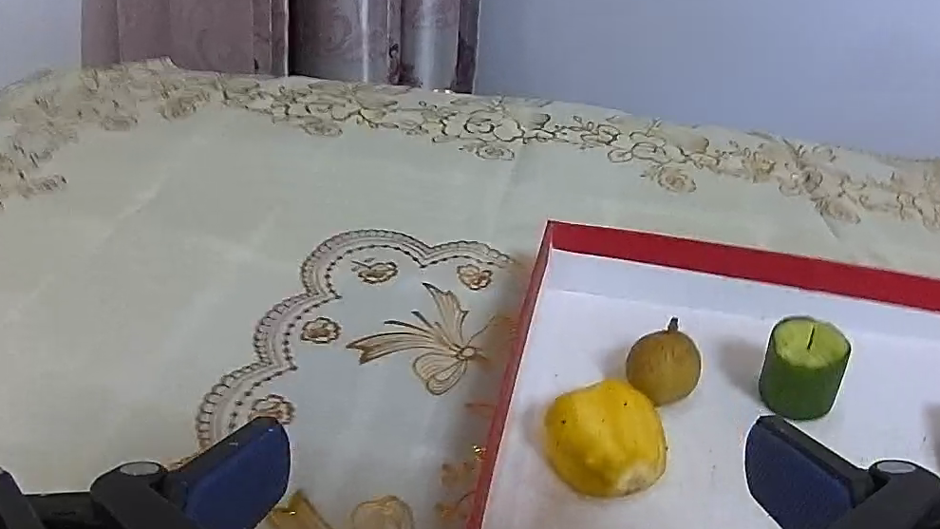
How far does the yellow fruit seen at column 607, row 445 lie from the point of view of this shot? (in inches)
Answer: It's about 8.9 in away.
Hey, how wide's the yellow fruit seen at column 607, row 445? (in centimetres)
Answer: roughly 4.1 cm
